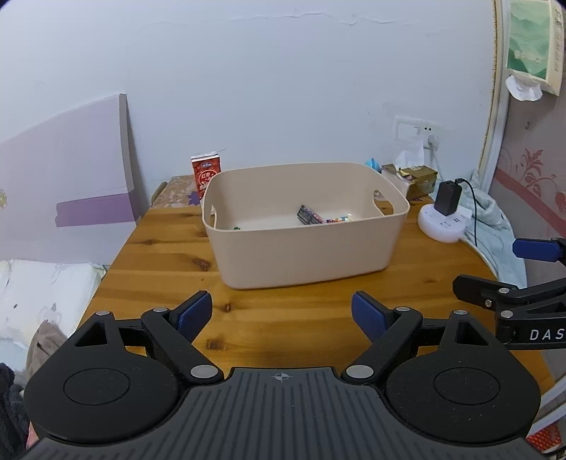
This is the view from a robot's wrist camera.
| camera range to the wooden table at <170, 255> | 0.453 m |
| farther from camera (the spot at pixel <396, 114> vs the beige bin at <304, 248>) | The spot at pixel <396, 114> |
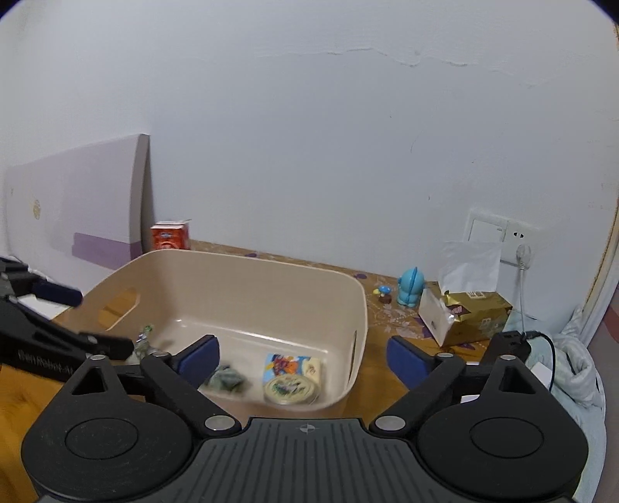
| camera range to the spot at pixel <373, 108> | 0.470 m |
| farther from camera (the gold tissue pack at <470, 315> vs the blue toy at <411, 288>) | The blue toy |
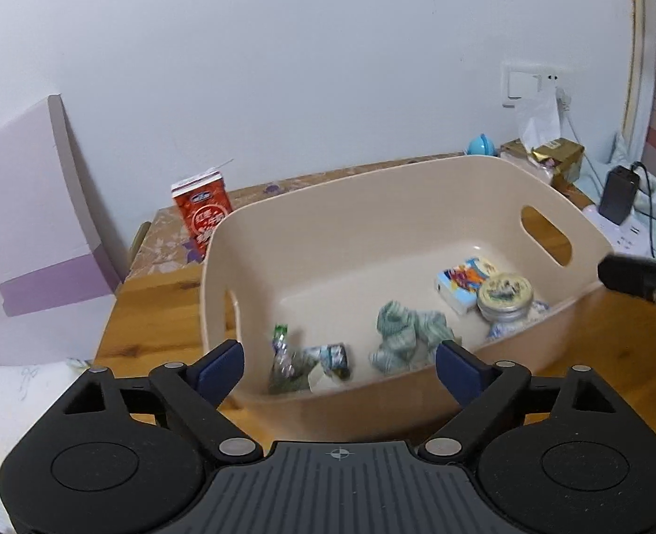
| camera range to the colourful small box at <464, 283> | 0.322 m |
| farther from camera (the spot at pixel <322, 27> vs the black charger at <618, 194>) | The spot at pixel <322, 27> |
